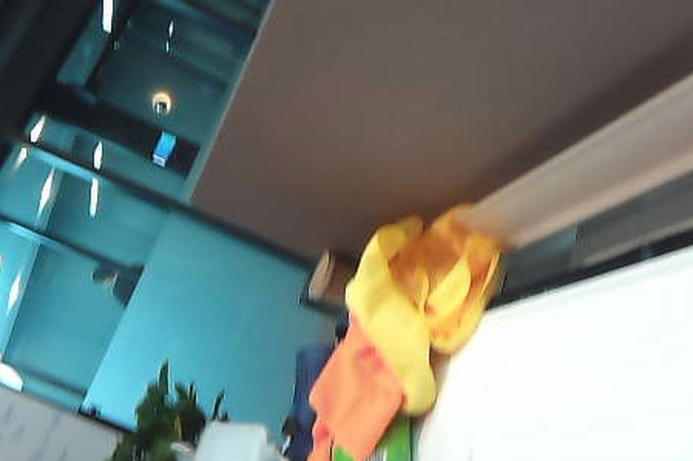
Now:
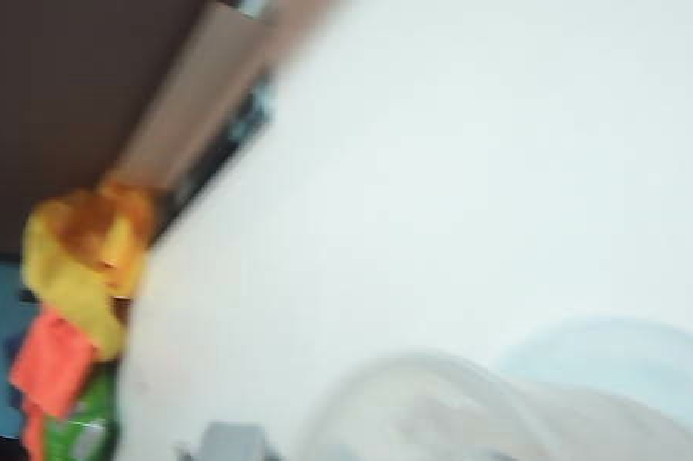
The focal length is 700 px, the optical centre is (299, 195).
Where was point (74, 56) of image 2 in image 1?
[490, 91]
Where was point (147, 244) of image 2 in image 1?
[487, 302]
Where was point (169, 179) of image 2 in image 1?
[528, 236]
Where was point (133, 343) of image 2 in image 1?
[442, 403]
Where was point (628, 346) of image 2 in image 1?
out of view
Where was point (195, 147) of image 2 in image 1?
[588, 214]
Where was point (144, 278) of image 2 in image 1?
[474, 337]
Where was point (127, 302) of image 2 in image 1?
[445, 357]
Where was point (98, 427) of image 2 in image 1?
out of view
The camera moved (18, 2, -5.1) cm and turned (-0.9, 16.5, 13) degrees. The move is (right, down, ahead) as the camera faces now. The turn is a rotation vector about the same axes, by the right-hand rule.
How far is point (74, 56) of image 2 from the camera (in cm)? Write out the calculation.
Match in image 1: (490, 91)
Lens distortion: small
Without the rotation = (490, 91) rotated by (0.9, -16.5, -13) degrees = (257, 66)
Parallax in x = 257 - 74 = 183 px
Pixels from centre = 257 - 299 = -42 px
Depth = (focal length * move right - pixels from centre * move ahead) / parallax = (700 * 18 - (-42) * (-5.1)) / 183 = (12600 - 214.2) / 183 = 12385.8 / 183 = 67.7 cm
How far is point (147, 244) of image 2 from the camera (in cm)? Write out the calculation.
Match in image 1: (487, 302)
Lens distortion: small
Without the rotation = (487, 302) rotated by (0.9, -16.5, -13) degrees = (300, 266)
Parallax in x = 300 - 147 = 153 px
Pixels from centre = 300 - 299 = 1 px
Depth = (focal length * move right - pixels from centre * move ahead) / parallax = (700 * 18 - 1 * (-5.1)) / 153 = (12600 - (-5.1)) / 153 = 12605.1 / 153 = 82.4 cm
